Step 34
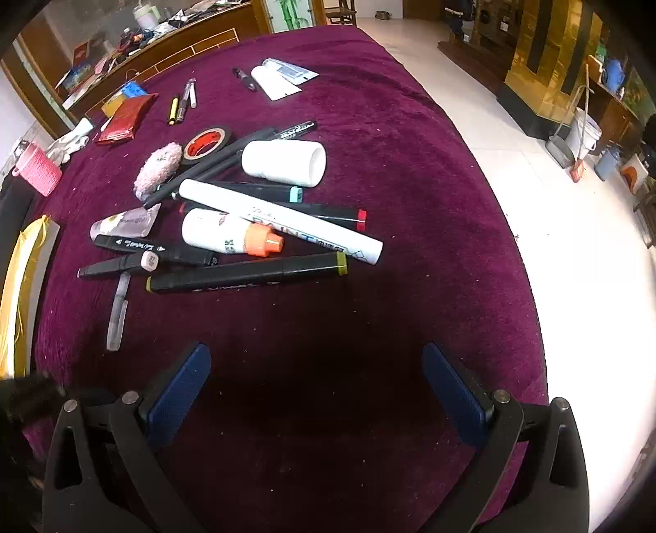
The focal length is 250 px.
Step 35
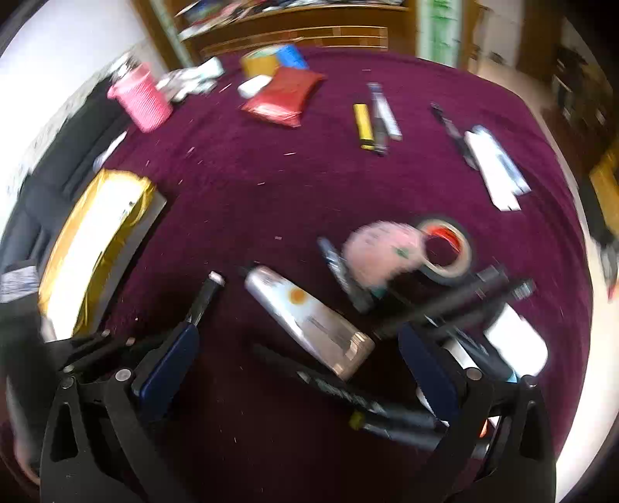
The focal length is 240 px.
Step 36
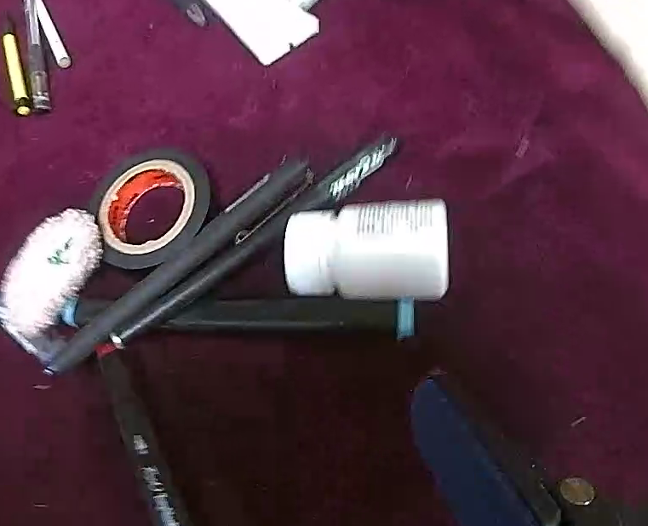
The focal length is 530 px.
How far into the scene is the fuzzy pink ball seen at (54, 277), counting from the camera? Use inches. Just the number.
7.8
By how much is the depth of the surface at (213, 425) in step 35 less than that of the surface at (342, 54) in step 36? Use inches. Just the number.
4.2
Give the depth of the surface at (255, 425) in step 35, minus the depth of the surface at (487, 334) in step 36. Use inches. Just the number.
-1.8
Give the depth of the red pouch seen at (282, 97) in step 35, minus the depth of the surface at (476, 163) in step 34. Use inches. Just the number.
4.1
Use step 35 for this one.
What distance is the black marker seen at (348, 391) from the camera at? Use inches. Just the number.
5.4
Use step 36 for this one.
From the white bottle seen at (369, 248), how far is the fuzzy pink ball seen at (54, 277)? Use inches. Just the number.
5.1
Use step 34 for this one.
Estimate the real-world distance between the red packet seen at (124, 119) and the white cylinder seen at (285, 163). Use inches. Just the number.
15.4
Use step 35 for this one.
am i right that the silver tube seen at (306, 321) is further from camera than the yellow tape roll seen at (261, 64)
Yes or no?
No.
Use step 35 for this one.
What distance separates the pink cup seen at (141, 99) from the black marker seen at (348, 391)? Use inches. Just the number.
21.2
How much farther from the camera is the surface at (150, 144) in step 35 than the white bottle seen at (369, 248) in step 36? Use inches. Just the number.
6.8
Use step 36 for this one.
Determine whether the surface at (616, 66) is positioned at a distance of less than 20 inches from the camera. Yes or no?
Yes.
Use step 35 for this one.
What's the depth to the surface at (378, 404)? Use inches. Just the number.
5.0
